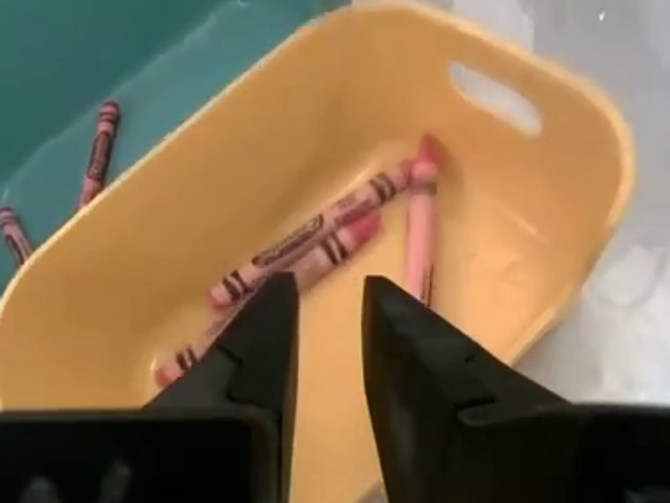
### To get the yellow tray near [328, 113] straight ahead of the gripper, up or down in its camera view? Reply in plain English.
To point straight at the yellow tray, the robot's hand shifts in its camera picture up.

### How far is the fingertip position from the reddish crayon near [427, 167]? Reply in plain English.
From the fingertips, the distance to the reddish crayon near [427, 167] comes to 3.6 in.

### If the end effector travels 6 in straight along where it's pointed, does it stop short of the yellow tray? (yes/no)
No.

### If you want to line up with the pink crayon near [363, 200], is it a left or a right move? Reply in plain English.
The pink crayon near [363, 200] is positioned to the gripper's right.

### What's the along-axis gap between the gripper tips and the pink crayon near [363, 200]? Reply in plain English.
Only counting the approach direction, the pink crayon near [363, 200] is forward of the fingertip plane by 3.3 in.

